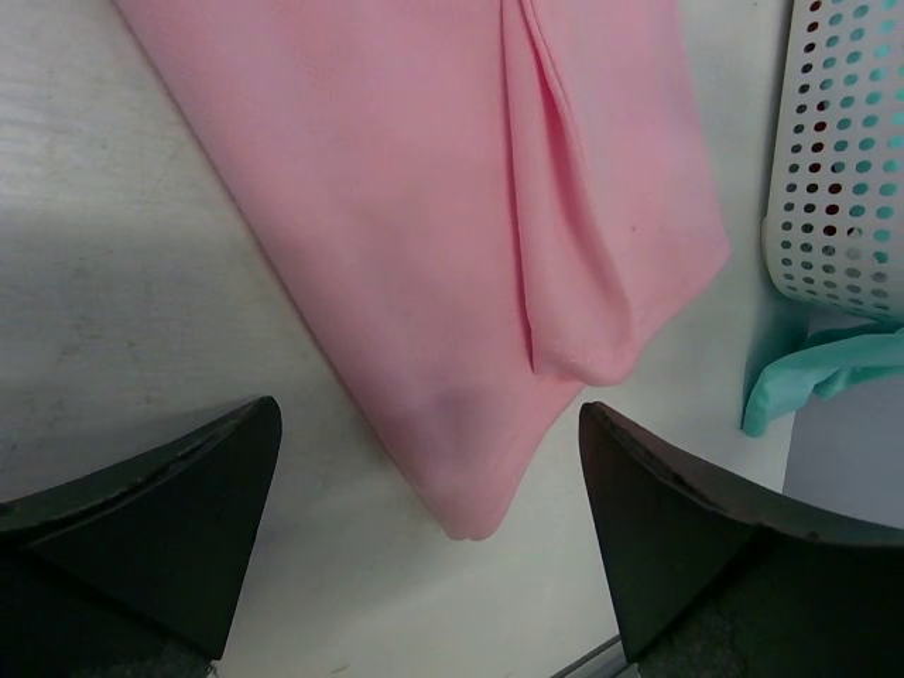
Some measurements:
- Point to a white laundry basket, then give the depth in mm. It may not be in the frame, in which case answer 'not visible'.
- (846, 156), 297 mm
